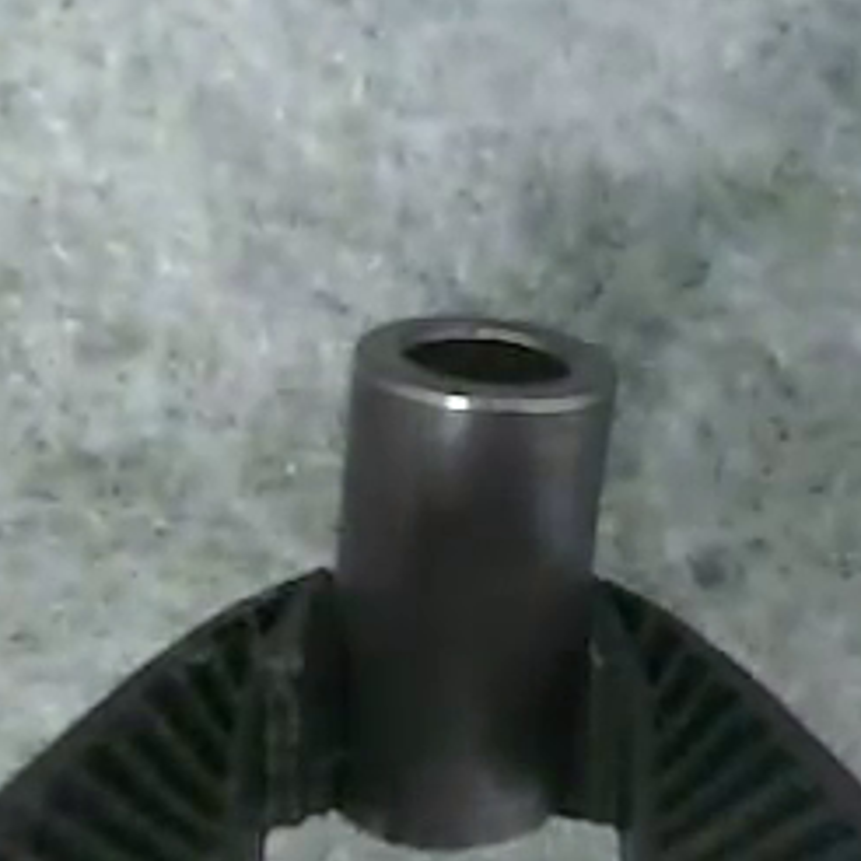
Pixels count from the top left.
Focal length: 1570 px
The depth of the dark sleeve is 111 mm.
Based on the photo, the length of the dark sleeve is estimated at 40 mm.
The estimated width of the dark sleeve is 20 mm.
